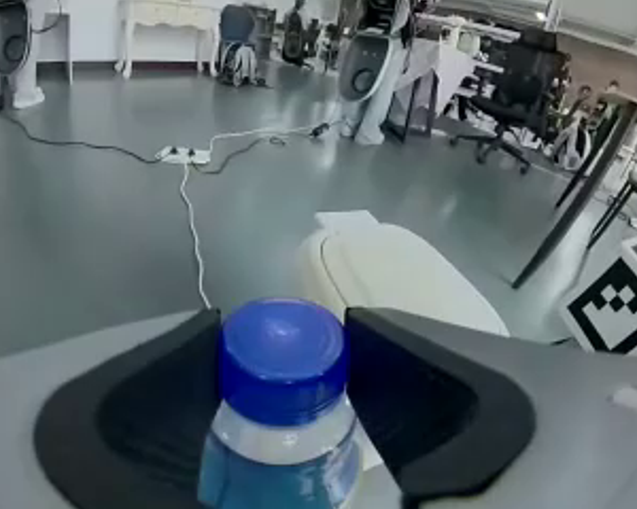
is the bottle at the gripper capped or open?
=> It's capped.
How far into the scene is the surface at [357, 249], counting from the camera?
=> 0.5 m
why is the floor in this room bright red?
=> It isn't, the floor is grey.
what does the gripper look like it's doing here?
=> It seems to be holding or grasping a bottle between its two black fingers.
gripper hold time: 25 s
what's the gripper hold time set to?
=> 25 s
